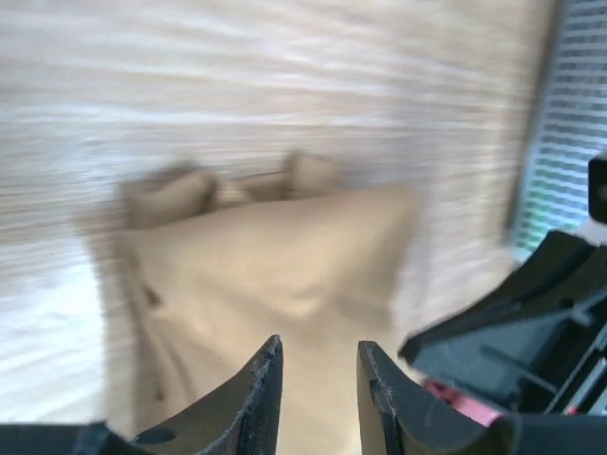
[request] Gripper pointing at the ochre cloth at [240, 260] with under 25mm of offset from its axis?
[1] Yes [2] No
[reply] 2
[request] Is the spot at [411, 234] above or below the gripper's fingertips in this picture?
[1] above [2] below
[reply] 1
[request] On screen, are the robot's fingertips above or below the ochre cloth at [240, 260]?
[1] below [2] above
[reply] 1
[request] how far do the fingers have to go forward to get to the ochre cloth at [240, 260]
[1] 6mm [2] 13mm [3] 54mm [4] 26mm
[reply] 3
